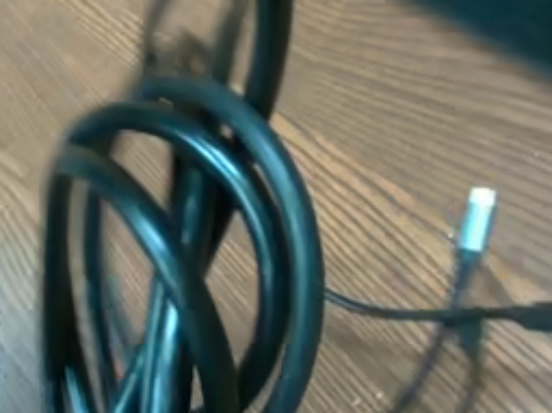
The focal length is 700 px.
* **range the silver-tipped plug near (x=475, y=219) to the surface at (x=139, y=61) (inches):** 12.4
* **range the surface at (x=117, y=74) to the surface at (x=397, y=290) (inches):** 12.5
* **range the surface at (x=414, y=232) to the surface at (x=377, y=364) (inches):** 2.9
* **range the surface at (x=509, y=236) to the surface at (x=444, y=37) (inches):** 5.7
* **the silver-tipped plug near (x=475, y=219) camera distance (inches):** 14.3
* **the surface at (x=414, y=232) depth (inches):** 14.7
